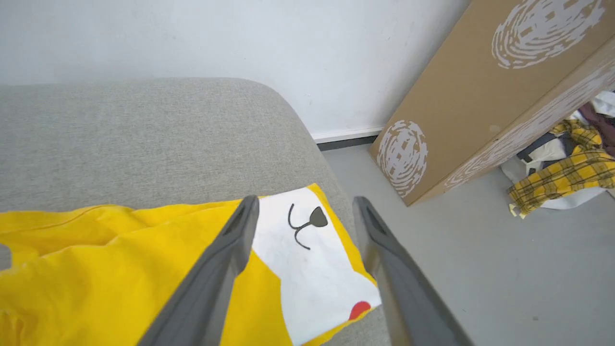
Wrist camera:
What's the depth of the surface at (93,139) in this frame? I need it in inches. It's roughly 8.7 in from the lens.
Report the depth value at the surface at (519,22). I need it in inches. Depth: 16.2 in.
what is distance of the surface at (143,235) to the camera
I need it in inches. The surface at (143,235) sits about 5.9 in away.
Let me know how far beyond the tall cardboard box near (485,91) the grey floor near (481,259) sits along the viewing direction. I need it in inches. Just about 7.4 in.
